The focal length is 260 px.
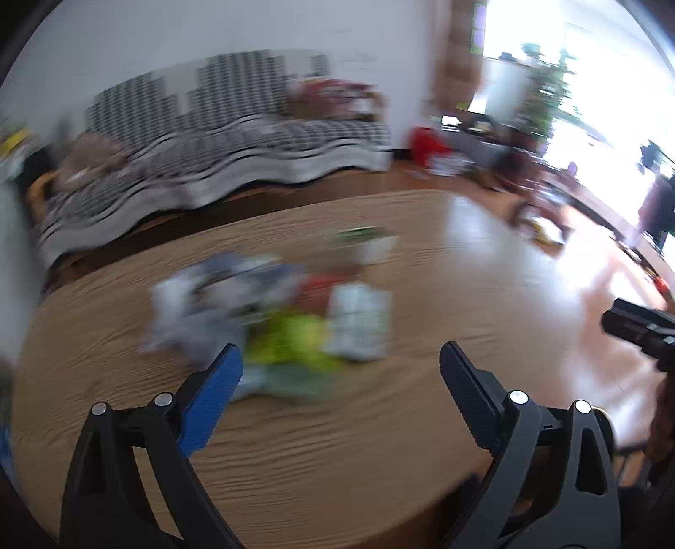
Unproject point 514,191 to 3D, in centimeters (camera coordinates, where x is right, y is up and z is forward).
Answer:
(158.4, 73.8, 186.0)

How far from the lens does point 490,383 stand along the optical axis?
7.5 centimetres

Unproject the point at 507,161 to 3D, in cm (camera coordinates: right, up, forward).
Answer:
(159.5, 106.2, 190.3)

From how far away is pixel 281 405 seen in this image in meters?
0.239

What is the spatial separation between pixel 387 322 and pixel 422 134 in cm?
216.4

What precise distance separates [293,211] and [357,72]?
161.4cm

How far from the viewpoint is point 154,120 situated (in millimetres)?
890

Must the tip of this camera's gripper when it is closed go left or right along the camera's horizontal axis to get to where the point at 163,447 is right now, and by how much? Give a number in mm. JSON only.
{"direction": "left", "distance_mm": 46}

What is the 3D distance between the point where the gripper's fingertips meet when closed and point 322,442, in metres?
0.153

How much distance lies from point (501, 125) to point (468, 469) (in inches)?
110.87

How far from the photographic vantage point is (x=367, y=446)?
0.690 ft

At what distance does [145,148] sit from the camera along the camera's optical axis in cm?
91.1

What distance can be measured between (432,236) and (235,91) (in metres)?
1.281

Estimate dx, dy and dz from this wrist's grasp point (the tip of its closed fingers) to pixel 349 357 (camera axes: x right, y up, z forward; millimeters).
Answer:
(13, -60, 154)

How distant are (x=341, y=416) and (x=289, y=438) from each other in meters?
0.058

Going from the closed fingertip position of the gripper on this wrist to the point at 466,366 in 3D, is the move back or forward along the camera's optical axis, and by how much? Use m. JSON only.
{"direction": "back", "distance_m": 0.044}

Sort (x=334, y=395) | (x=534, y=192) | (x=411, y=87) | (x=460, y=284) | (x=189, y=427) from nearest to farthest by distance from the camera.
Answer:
(x=189, y=427) < (x=334, y=395) < (x=460, y=284) < (x=534, y=192) < (x=411, y=87)

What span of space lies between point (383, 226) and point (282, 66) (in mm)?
1296

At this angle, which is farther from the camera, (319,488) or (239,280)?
(239,280)

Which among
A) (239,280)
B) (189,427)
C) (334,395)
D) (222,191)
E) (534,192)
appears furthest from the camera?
(534,192)

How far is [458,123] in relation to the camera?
2116 mm

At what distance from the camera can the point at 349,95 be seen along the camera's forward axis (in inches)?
40.44

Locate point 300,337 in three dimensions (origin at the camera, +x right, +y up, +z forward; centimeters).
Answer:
(-3.9, -6.3, 25.4)

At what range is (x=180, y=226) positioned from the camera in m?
0.843

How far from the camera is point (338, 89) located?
40.73 inches

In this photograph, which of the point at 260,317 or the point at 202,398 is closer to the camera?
the point at 202,398

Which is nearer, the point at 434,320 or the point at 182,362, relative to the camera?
the point at 182,362
